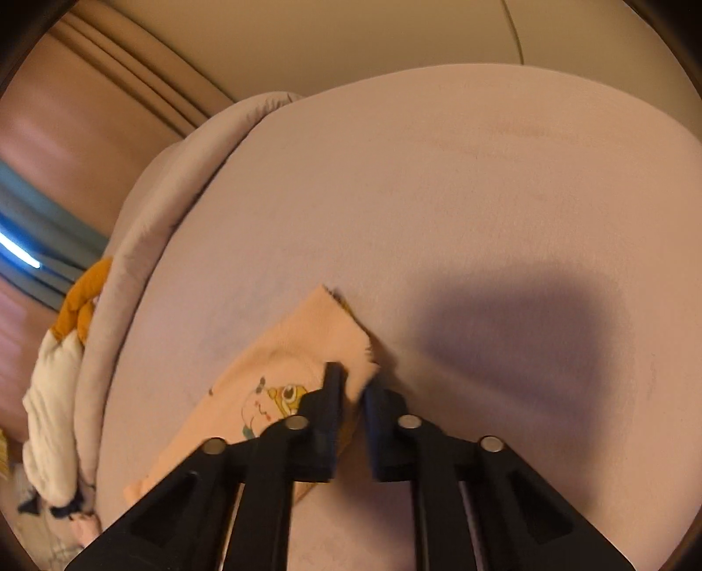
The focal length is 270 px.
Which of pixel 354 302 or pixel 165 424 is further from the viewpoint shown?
pixel 165 424

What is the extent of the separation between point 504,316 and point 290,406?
3.77 inches

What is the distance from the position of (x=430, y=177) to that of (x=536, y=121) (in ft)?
0.244

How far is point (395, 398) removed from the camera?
89 mm

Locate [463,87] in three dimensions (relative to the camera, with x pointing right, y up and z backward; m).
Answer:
(0.080, 0.153, -0.136)

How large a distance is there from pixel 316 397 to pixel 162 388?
207 millimetres

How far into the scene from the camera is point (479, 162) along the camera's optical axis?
0.107 meters

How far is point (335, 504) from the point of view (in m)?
0.087

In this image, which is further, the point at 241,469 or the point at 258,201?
the point at 258,201

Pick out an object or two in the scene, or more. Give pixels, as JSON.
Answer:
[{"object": "sleeve cuff", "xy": [359, 350]}]

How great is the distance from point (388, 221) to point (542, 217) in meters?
0.071

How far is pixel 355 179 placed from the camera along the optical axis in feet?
0.495

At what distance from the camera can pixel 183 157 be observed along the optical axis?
37.0 cm

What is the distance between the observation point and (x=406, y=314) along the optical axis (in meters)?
0.102

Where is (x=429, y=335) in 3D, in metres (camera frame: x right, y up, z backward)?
(0.030, -0.013, -0.098)

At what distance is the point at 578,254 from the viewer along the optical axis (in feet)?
0.235

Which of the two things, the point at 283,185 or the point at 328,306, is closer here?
the point at 328,306

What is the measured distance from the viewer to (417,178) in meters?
0.125
